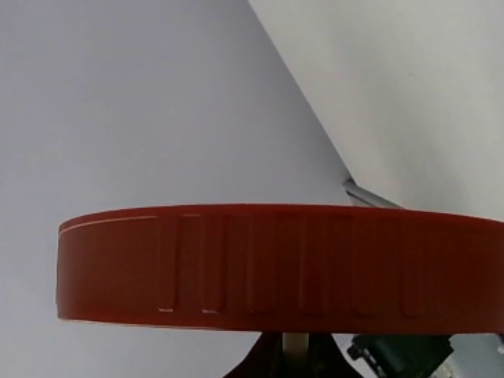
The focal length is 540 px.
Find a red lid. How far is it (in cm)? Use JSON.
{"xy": [261, 269], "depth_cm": 8.4}
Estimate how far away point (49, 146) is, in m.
0.667
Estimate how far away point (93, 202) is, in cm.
70.7
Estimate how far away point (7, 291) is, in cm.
70.1
